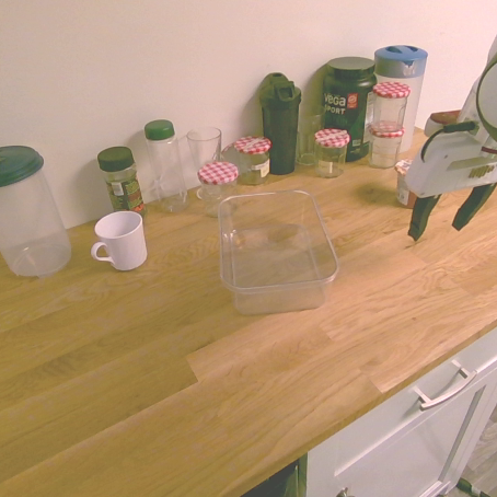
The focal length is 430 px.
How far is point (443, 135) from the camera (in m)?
0.520
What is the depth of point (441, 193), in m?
0.587
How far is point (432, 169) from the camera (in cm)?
53.3
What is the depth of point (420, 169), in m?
0.544
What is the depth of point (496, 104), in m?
0.396
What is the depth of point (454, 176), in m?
0.561
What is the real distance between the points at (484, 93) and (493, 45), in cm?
13.0
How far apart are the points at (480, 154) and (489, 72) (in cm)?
17.4
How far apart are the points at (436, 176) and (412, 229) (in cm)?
12.5
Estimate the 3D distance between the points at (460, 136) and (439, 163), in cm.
4.4
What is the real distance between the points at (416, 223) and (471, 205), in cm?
9.4
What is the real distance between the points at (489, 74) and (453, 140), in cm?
13.0
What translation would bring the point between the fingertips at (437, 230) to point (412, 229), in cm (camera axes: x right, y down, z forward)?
-4.6, -0.1, -1.8
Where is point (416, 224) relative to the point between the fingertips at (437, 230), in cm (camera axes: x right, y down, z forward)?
-4.5, -0.8, -3.3
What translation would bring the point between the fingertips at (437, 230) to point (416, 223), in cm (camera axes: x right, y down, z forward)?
-4.5, -0.9, -3.3
